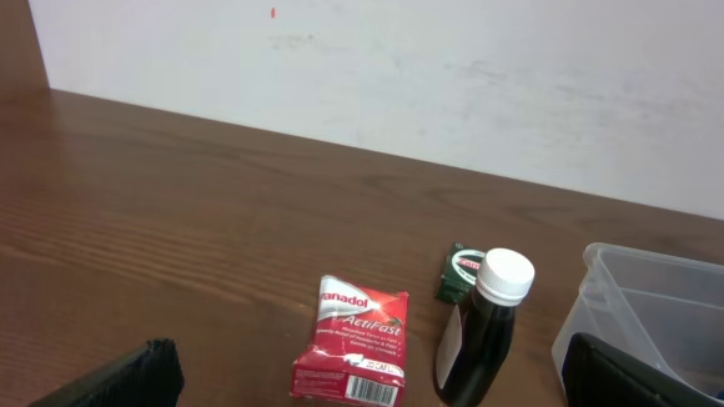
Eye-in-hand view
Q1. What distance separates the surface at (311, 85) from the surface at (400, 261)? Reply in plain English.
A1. The actual distance between the surface at (311, 85) and the surface at (400, 261) is close to 314 millimeters.

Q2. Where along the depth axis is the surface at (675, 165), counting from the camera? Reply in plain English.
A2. In camera coordinates, the surface at (675, 165) has a depth of 573 millimeters.

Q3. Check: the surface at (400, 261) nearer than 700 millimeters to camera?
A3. yes

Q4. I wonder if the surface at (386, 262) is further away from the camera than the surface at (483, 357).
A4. yes

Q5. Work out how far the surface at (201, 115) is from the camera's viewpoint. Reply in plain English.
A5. The z-distance from the camera to the surface at (201, 115) is 635 millimeters.

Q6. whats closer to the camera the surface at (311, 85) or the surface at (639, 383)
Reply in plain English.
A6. The surface at (311, 85) and the surface at (639, 383) differ in depth, and the closer of them is the surface at (639, 383).

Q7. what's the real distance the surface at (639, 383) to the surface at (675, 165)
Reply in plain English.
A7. The distance from the surface at (639, 383) to the surface at (675, 165) is 648 millimeters.

